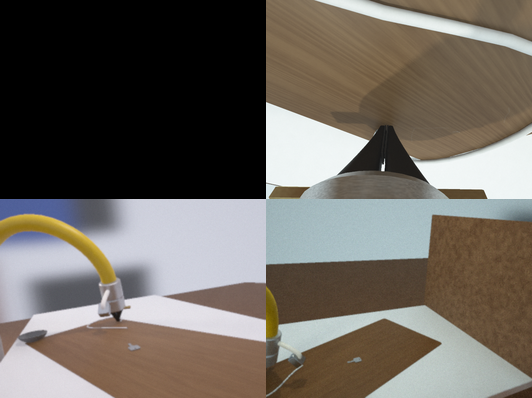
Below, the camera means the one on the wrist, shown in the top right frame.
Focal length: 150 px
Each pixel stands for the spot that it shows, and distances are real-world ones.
Distance, the spot at pixel x=360, y=193 to the spot at pixel x=459, y=149?
12.4 centimeters
Which sits in front relative to the camera, the spot at pixel x=518, y=191 or the spot at pixel x=459, y=149?
the spot at pixel x=459, y=149
Camera distance of the spot at pixel x=276, y=148?
16.8 centimeters
Judge whether the spot at pixel x=415, y=122 lies more than 5.4 centimeters away from the camera. Write 1 for yes and 0 for no.
1
What's the distance between the spot at pixel x=442, y=174 and the spot at pixel x=276, y=148?
21.5 centimeters
